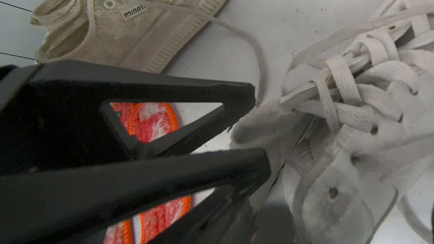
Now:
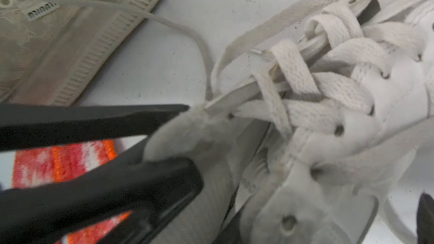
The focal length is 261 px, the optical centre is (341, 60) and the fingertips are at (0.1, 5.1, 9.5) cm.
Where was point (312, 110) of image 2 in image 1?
[355, 112]
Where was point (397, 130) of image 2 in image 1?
[419, 137]
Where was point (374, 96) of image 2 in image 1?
[403, 107]
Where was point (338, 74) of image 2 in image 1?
[376, 87]
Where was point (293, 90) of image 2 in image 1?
[341, 95]
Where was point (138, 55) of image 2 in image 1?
[201, 53]
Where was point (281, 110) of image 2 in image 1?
[332, 110]
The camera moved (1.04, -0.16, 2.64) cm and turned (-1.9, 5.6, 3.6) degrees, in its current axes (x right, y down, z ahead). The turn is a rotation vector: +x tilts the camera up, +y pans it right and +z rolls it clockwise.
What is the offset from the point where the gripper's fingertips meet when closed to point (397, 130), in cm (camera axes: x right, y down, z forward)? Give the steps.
In image 1: (419, 137)
Lens distortion: small
Without the rotation = (419, 137) rotated by (1.9, -5.6, -3.6) degrees = (396, 122)
Disparity in y = 122 - 130 = -8 px, too small to triangulate
Estimated depth ≈ 10.1 cm
Right of the camera ≈ 2.2 cm
Down from the camera ≈ 2.5 cm
From the fingertips = (right, down, depth) - fingertips = (2.2, 2.5, 10.1) - (0.1, 5.1, 9.5) = (2.1, -2.6, 0.6) cm
Between the fingers? no
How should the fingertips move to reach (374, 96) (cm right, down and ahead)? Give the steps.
In image 1: (403, 107)
Lens distortion: small
Without the rotation = (403, 107) rotated by (1.9, -5.6, -3.6) degrees = (379, 94)
Disparity in x = 379 - 374 = 5 px, too small to triangulate
Estimated depth ≈ 9.7 cm
Right of the camera = (x - centre x) * depth / focal length = (374 - 341) * 9.7 / 261 = 1.2 cm
Down from the camera = (y - centre y) * depth / focal length = (96 - 60) * 9.7 / 261 = 1.3 cm
From the fingertips = (right, down, depth) - fingertips = (1.2, 1.3, 9.7) - (0.1, 5.1, 9.5) = (1.1, -3.8, 0.2) cm
Between the fingers? no
